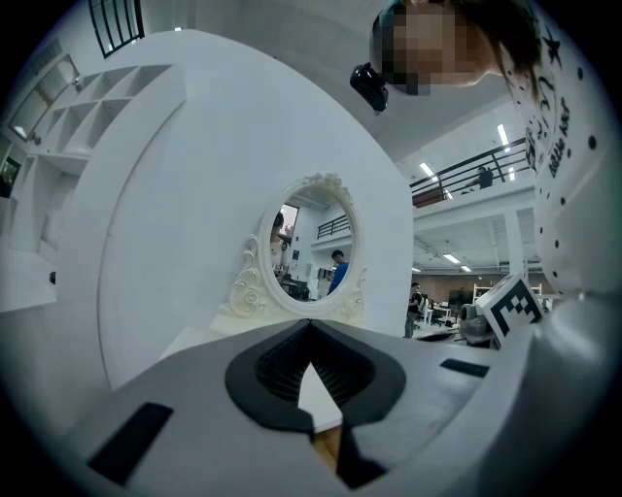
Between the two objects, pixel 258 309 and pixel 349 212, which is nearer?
pixel 258 309

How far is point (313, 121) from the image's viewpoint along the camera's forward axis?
786 millimetres

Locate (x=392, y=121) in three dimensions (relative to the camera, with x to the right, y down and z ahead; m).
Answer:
(2.291, -3.540, 3.017)

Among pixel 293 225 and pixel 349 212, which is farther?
pixel 349 212

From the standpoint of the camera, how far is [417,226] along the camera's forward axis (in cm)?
286.3

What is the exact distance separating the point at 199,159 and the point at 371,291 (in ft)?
3.710

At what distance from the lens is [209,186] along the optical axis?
1.763 feet

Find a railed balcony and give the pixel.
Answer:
(467,173)

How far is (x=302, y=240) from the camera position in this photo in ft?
2.261

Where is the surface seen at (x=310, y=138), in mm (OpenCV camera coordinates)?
(4, -663, 762)

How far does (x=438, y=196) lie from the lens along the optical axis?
2465 millimetres

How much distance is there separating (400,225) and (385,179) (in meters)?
0.386

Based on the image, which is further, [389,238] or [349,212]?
[389,238]

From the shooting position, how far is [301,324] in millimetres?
99

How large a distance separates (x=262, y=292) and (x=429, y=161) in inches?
249.32

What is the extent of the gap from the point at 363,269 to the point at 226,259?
26.14 inches

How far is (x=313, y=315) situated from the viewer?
62.2 centimetres

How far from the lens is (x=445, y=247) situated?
139.21 inches
